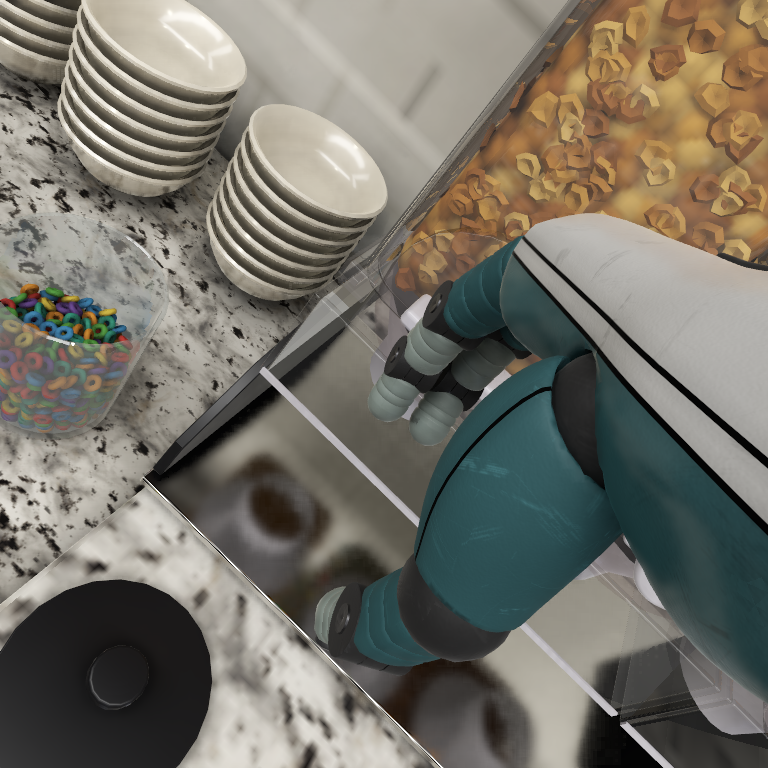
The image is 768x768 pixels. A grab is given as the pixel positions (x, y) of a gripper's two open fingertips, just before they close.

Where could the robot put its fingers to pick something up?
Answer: [[81, 646], [140, 720]]

